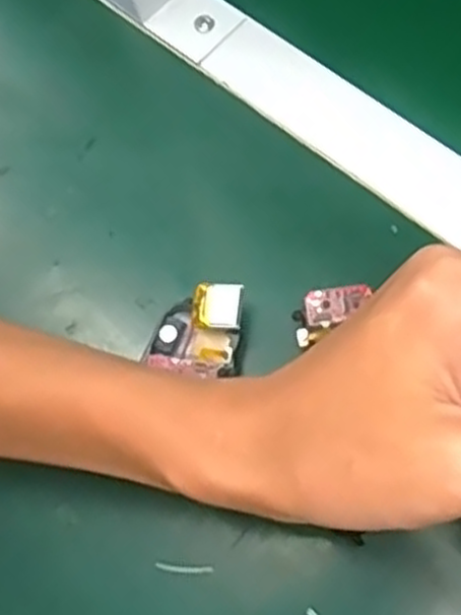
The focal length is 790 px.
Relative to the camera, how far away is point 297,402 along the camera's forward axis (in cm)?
23.5

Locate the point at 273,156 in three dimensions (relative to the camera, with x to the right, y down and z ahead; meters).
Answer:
(0.021, -0.074, 0.379)

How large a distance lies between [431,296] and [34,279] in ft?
0.71

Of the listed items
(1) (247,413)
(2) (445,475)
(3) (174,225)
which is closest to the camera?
(2) (445,475)

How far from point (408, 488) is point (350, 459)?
17 mm

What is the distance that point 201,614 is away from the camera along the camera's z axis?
325 mm

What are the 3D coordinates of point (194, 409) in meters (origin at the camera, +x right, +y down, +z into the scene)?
(-0.011, 0.031, 0.250)

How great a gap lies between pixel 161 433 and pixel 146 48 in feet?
0.77

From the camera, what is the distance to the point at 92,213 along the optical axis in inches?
14.98

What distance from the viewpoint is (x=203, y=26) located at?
1.327 feet

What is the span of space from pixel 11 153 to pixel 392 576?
0.26 m

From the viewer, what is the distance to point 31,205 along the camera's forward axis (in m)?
0.39

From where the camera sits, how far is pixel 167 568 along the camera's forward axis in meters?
0.33

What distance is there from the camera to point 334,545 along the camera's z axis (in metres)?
0.32

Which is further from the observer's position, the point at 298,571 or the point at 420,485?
the point at 298,571

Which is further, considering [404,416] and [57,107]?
[57,107]

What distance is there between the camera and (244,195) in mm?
376

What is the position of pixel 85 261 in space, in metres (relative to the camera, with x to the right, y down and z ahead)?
(-0.067, -0.022, 0.373)

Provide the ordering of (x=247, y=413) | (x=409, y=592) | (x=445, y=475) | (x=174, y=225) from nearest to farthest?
1. (x=445, y=475)
2. (x=247, y=413)
3. (x=409, y=592)
4. (x=174, y=225)

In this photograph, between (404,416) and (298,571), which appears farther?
(298,571)

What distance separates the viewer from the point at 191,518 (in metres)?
0.34

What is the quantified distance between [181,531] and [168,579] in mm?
19
